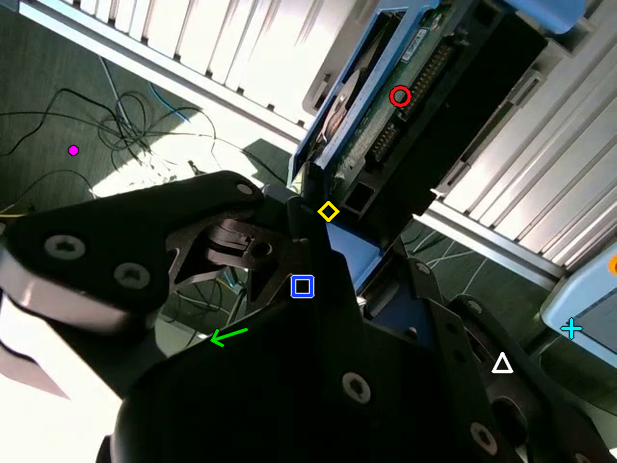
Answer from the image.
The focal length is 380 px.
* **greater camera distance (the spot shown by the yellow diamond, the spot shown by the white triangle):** spot shown by the yellow diamond
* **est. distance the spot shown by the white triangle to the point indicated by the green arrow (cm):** 8.4
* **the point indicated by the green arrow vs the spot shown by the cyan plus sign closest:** point indicated by the green arrow
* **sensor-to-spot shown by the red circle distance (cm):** 11.8
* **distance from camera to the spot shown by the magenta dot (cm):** 146.2
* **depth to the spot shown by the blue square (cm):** 8.9
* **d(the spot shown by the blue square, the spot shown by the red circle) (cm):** 6.9
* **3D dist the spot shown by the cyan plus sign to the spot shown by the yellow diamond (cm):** 54.4
